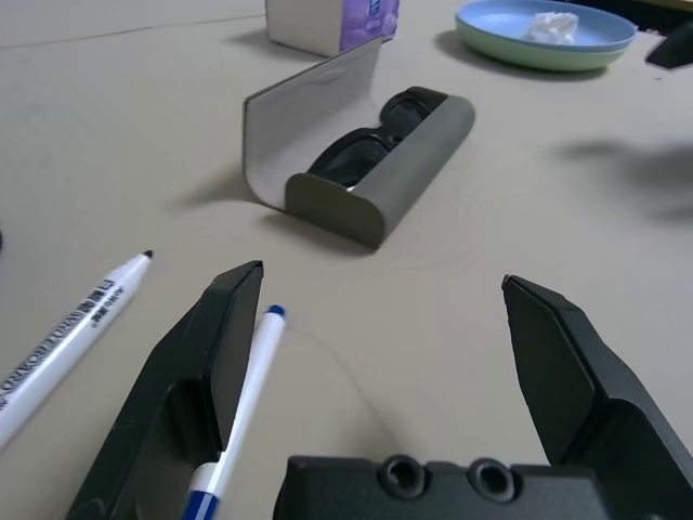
- What depth would a depth sensor at the camera report for the surface at (496, 191), in inches?
- Maybe 10.5 in.
- What depth would a depth sensor at the camera report for the surface at (591, 371), in inches?
- Maybe 3.3 in.
- What depth would a depth sensor at the camera report for the surface at (322, 232), in inches?
- Maybe 8.8 in.
- What depth would a depth sensor at the camera report for the surface at (474, 392), in inches?
- Maybe 6.3 in.
- What depth would a depth sensor at the camera report for the surface at (527, 57), in inches?
- Maybe 16.7 in.
- What depth would a depth sensor at the camera report for the surface at (389, 261), in inches?
- Maybe 8.3 in.
- Would you say the surface at (233, 200) sits under 20 in away from the camera? Answer yes or no.
- Yes
